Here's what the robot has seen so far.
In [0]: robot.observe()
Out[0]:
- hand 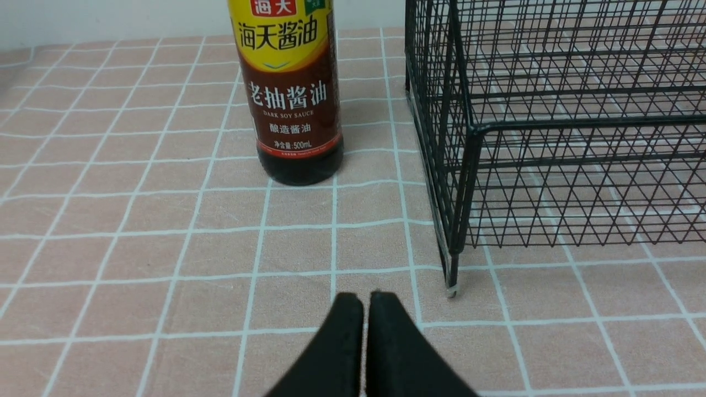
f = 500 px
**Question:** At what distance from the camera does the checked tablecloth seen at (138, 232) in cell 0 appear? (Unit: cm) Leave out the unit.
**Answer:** 33.8

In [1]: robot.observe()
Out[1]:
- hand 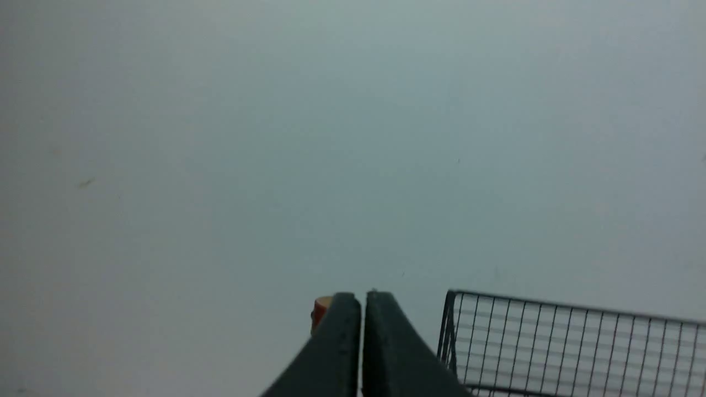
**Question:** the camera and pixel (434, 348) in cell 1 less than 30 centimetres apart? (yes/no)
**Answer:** no

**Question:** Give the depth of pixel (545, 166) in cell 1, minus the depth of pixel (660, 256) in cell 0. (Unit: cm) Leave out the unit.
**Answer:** 25.4

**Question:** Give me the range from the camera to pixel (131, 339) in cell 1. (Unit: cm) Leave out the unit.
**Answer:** 59.9

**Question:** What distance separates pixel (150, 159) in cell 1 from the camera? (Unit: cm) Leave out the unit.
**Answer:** 56.6

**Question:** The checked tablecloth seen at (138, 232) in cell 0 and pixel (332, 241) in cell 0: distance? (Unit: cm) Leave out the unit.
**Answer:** 13.3

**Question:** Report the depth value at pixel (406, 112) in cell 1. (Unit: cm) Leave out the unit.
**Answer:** 55.3

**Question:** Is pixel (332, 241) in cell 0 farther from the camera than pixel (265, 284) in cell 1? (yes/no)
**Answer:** no

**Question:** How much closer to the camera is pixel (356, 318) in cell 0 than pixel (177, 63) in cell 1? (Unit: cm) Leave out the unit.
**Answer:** 45.3

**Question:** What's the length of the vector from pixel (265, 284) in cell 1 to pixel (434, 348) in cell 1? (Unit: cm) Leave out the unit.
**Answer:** 21.3

